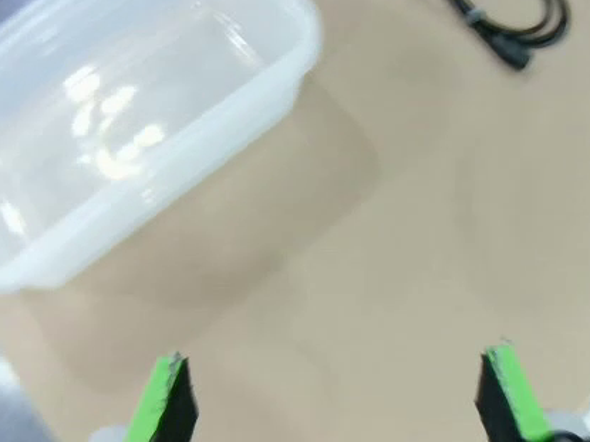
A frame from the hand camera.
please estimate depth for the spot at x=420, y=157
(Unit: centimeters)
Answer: ~46.3 centimeters.
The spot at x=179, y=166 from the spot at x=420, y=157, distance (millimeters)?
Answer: ~217 millimeters.
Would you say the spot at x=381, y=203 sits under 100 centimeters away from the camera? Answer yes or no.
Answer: Yes.
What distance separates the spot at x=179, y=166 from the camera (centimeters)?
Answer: ~39.0 centimeters.
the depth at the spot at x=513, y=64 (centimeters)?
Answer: ~48.4 centimeters.
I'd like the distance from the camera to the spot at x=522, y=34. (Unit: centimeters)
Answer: ~50.0 centimeters.
